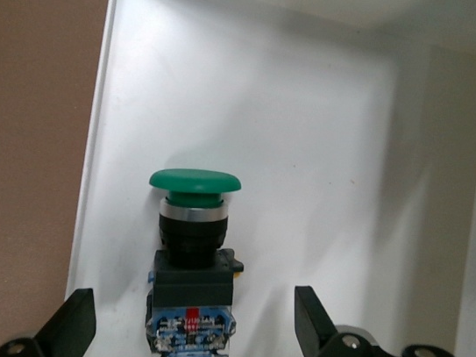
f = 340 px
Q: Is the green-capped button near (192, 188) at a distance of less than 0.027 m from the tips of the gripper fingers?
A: no
